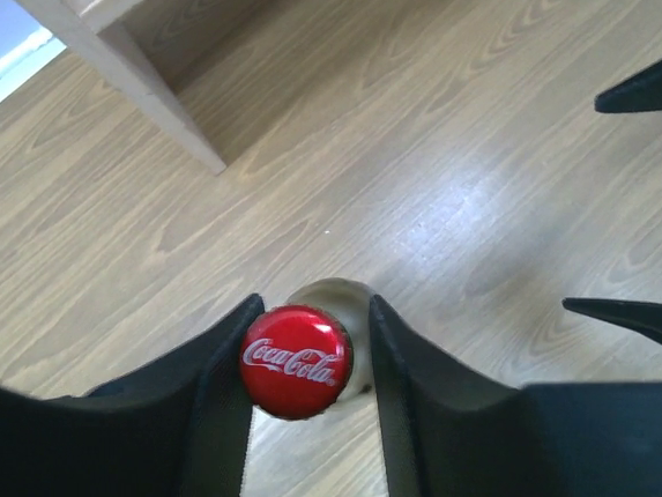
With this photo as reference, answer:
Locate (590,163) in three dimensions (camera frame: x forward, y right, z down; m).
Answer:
(0.384, 0.223, -0.073)

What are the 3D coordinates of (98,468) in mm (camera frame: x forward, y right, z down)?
(49, -25, 24)

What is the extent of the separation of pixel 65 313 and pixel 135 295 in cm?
7.0

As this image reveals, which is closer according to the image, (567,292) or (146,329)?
(567,292)

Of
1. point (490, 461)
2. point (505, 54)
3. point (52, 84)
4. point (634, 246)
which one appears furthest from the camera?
point (52, 84)

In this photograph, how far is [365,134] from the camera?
1.347 ft

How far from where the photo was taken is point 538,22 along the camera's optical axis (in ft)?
1.341

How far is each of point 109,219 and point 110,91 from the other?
13.0 cm

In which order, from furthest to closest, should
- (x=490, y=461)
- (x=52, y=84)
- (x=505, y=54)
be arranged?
(x=52, y=84)
(x=505, y=54)
(x=490, y=461)

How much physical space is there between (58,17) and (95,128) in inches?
10.27

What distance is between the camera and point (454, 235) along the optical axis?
1.271 feet

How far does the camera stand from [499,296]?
37.6 centimetres

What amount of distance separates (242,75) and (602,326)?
0.389 m

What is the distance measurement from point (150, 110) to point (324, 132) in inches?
6.53

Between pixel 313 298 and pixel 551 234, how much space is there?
0.264m

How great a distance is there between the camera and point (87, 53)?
23.0 centimetres

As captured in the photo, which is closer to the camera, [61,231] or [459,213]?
[459,213]

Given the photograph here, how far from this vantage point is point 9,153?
449 millimetres

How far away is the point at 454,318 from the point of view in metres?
0.377

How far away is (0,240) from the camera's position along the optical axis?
435 mm

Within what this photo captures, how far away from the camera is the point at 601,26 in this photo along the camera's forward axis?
40.2 cm

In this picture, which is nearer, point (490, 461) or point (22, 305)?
point (490, 461)

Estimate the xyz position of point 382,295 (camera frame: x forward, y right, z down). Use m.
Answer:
(0.387, 0.044, 0.040)
